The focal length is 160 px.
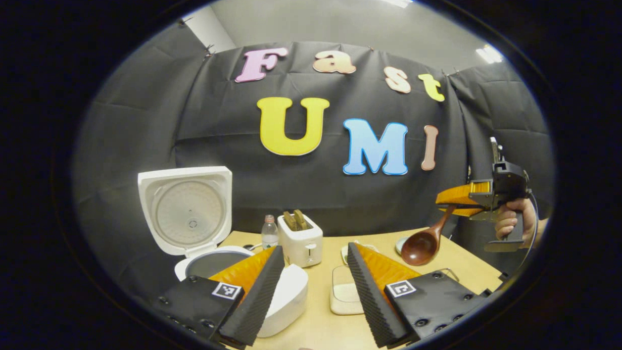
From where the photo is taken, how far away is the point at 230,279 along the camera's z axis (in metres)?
0.077

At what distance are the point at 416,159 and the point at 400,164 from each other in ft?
0.382

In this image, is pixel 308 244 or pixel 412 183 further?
pixel 412 183

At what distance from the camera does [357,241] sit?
74.7 centimetres

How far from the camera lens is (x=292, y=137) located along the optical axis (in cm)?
76.7

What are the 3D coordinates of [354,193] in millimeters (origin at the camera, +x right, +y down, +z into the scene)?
(226, 106, 801)

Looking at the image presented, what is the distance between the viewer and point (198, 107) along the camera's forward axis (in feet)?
2.225

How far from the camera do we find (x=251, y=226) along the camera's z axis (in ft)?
2.643

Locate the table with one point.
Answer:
[314,316]

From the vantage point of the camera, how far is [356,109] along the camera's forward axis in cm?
75.8

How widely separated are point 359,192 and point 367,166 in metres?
0.157

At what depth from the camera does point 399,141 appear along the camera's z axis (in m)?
0.769

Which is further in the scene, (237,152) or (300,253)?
(237,152)

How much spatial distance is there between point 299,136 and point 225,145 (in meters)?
0.383

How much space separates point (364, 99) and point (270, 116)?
0.505 metres

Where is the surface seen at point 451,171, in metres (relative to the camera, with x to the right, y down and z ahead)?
(0.948, -0.029, 0.783)

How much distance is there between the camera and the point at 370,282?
0.074 meters
